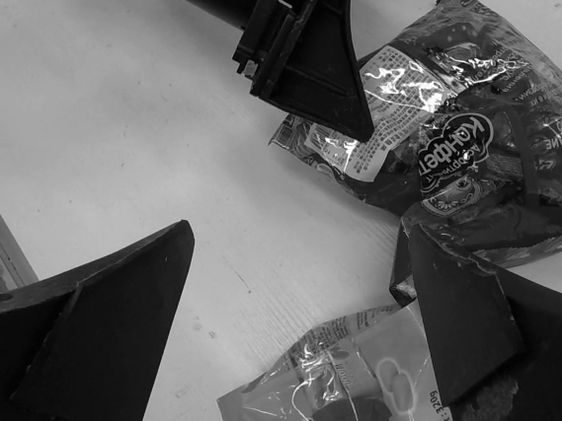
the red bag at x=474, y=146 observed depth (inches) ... 9
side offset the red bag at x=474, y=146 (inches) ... right 4
